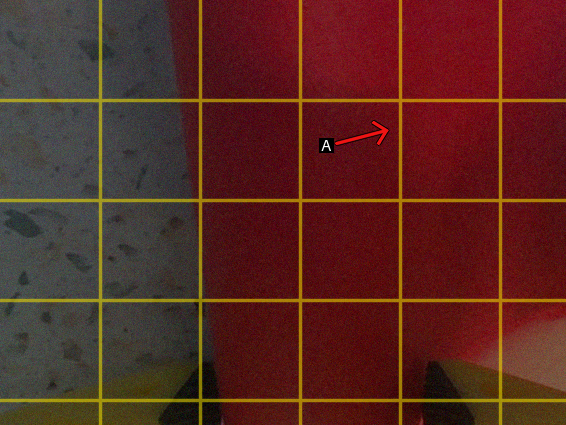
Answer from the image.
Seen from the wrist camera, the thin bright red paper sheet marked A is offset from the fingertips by 1.0 centimetres right.
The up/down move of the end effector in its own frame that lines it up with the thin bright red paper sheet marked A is 4.4 centimetres up.
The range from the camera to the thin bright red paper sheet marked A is 8.0 centimetres.
